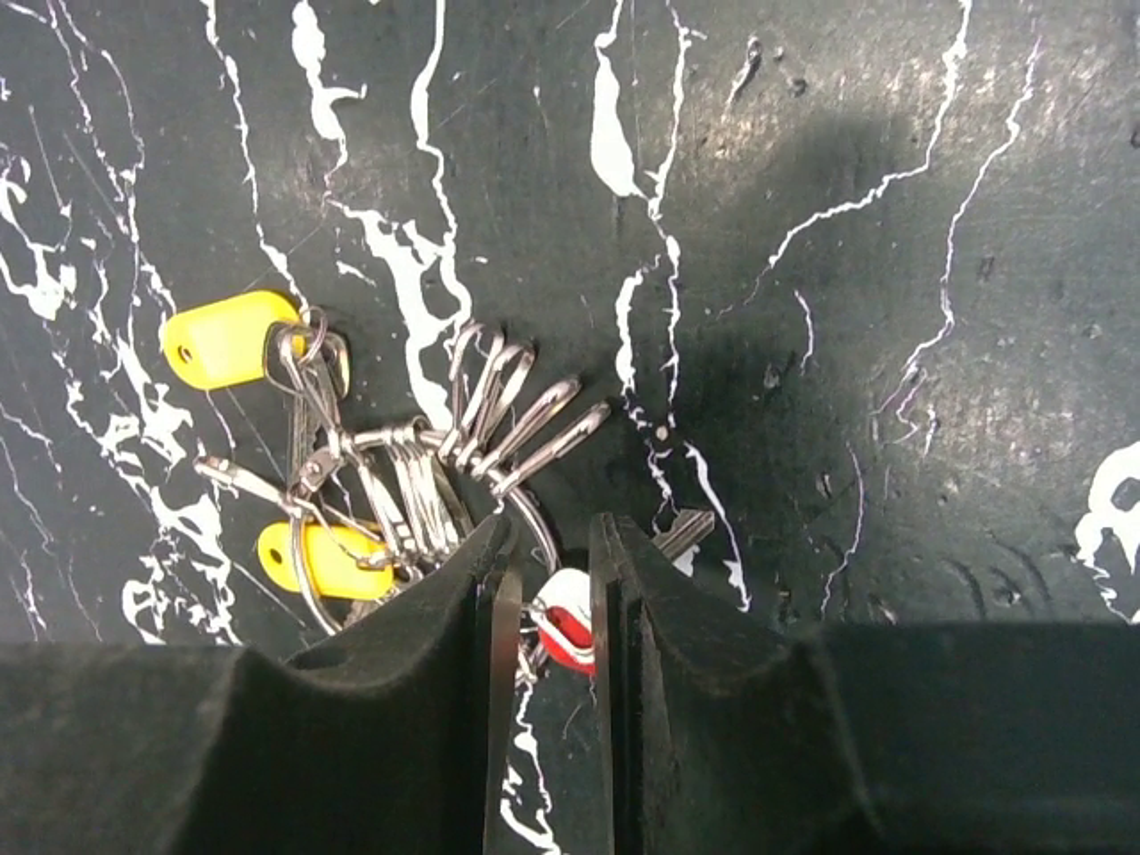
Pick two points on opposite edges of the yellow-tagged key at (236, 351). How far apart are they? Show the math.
Actual span ≈ 2.2 cm
Opposite edges: (222, 302), (245, 382)
Span in pixels = sqrt((245 - 222)^2 + (382 - 302)^2) = 83 px
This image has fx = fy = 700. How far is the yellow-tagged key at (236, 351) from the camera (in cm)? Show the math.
Distance from the camera = focal length * actual span / span in pixels = 700 * 2.2 / 83 = 18.6 cm
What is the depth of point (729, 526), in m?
0.16
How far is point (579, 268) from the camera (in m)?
0.15
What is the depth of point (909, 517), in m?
0.15
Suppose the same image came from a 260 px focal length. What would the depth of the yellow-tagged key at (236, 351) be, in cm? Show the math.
Distance from the camera = focal length * actual span / span in pixels = 260 * 2.2 / 83 = 6.9 cm
